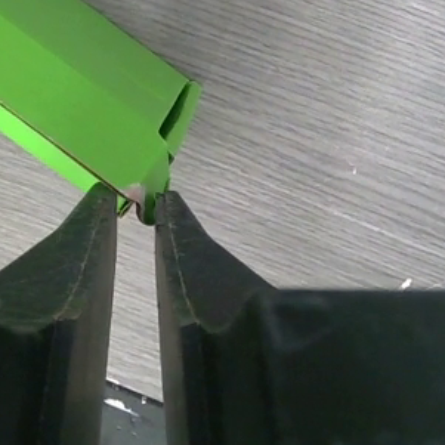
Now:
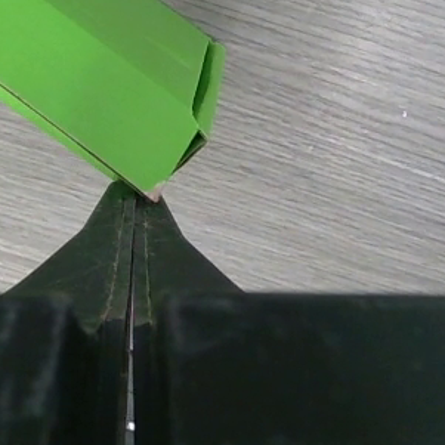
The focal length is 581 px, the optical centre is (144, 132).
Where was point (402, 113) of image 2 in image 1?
[352, 169]
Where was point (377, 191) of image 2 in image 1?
[328, 241]
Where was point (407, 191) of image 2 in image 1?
[355, 242]
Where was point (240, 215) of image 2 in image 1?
hidden
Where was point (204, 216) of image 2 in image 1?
hidden
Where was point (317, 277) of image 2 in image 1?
hidden
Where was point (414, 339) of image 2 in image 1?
on the gripper
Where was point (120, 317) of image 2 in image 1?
on the gripper
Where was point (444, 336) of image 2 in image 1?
on the gripper
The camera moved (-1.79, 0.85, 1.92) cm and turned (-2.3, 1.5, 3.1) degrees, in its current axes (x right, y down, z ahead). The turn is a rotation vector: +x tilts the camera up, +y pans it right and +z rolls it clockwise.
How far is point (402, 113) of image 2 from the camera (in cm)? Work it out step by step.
Match in image 1: (352, 169)
Lens distortion: small
With the camera's turn undone = (352, 169) rotated by (2.3, -1.5, -3.1) degrees = (336, 135)
Parallax in x = 336 - 402 = -66 px
Pixels from centre = 336 - 144 = 192 px
Depth = (focal length * move right - pixels from centre * move ahead) / parallax = (581 * (-1.79) - 192 * 1.92) / (-66) = (-1039.99 - 368.64) / (-66) = -1408.63 / (-66) = 21.3 cm
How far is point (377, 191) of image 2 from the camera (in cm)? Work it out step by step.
Match in image 1: (328, 241)
Lens distortion: small
With the camera's turn undone = (328, 241) rotated by (2.3, -1.5, -3.1) degrees = (315, 207)
Parallax in x = 315 - 377 = -62 px
Pixels from centre = 315 - 144 = 171 px
Depth = (focal length * move right - pixels from centre * move ahead) / parallax = (581 * (-1.79) - 171 * 1.92) / (-62) = (-1039.99 - 328.32) / (-62) = -1368.31 / (-62) = 22.1 cm
